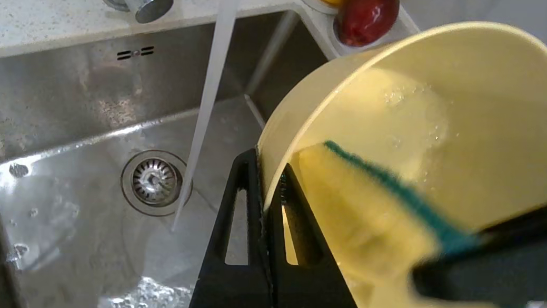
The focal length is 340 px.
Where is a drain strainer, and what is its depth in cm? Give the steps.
Pixel: (152, 171)
Opposite edges: (144, 213), (158, 150)
Span in pixels = sqrt((158 - 144)**2 + (213 - 150)**2) = 65 px
Physical span ~ 11.1 cm
Distance = focal length * physical span / span in pixels = 340 * 11.1 / 65 = 58.1 cm
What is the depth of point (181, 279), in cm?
53.4
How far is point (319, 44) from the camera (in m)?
0.485
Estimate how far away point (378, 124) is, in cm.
16.9
